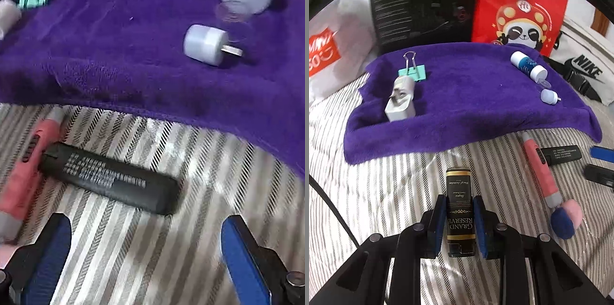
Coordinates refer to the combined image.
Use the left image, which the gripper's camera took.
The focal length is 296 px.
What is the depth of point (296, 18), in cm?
15.5
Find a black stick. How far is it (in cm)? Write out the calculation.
Pixel: (109, 178)
Edge pixels: (105, 196), (116, 159)
Span in the image = √((116 - 105)² + (196 - 159)²) = 39 px
Actual span ≈ 2.0 cm
Distance from the camera = focal length · actual span / span in the image = 296 · 2.0 / 39 = 15.2 cm
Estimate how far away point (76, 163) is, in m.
0.158
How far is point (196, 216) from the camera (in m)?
0.139
